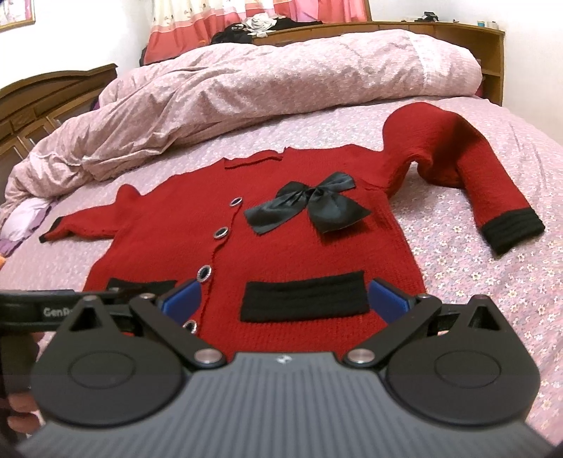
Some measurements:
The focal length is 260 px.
the spot at (203, 99) vs the spot at (203, 255) closest: The spot at (203, 255)
depth to the spot at (413, 46): 69.3 cm
the spot at (482, 283) depth value: 20.1 cm
